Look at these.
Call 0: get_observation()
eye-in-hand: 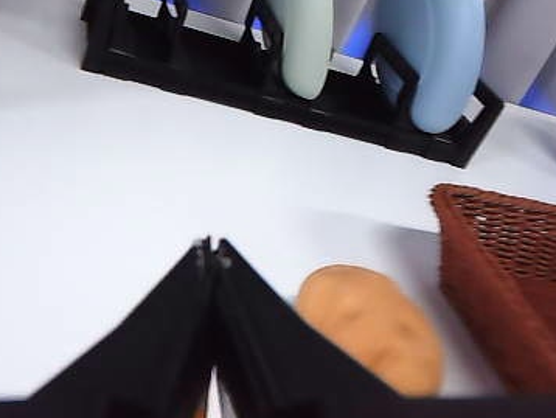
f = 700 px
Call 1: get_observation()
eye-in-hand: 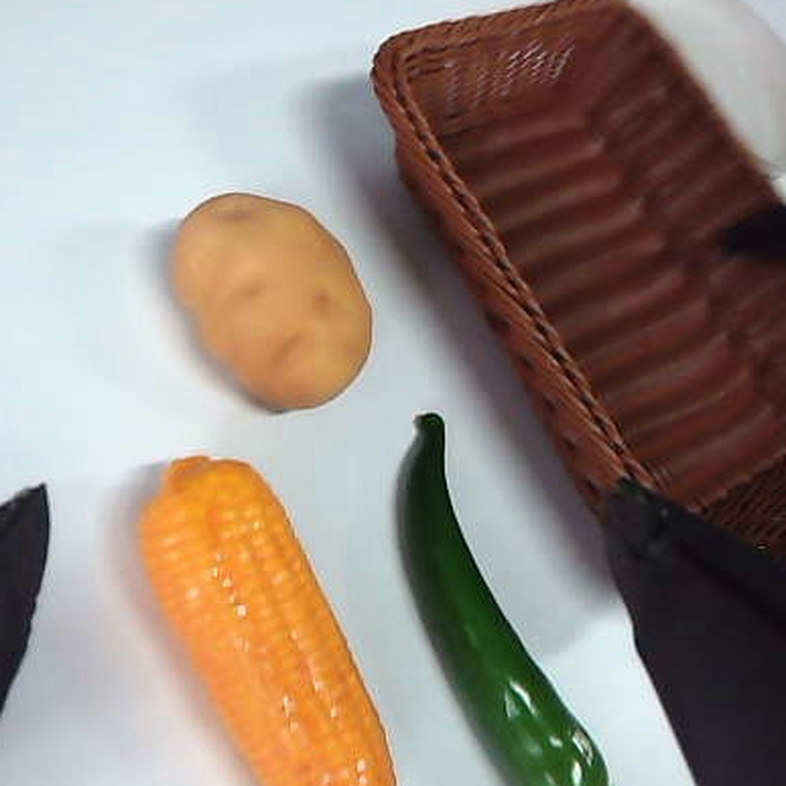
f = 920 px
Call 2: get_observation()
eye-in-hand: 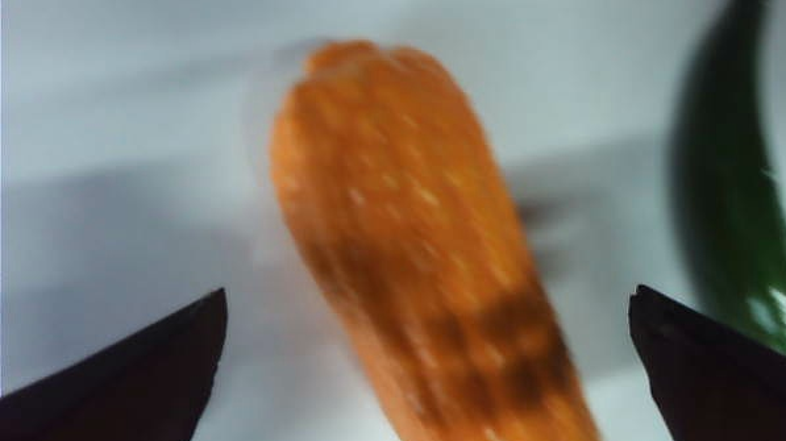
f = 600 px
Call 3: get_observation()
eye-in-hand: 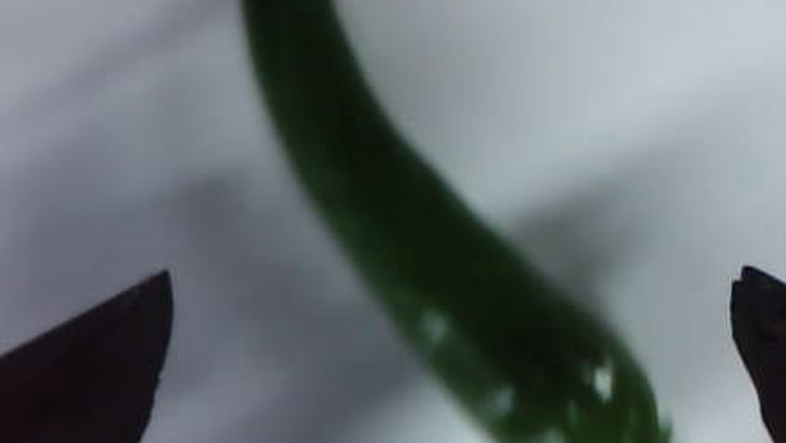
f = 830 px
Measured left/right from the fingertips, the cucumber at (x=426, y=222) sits 0.6 centimetres to the left.
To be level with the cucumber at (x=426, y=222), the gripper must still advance 3.2 centimetres.
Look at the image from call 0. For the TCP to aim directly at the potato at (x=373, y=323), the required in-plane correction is 8.2 centimetres to the right and 15.1 centimetres down.
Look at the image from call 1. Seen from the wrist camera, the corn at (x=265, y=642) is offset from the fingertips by 2.0 centimetres to the left.
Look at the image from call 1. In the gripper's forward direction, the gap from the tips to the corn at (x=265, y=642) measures 11.4 centimetres.
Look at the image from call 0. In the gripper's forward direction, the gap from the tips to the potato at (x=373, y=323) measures 18.5 centimetres.
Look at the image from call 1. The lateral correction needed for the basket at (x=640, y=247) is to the right.
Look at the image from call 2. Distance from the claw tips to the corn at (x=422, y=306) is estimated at 0.9 centimetres.
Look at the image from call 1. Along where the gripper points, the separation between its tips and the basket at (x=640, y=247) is 37.8 centimetres.
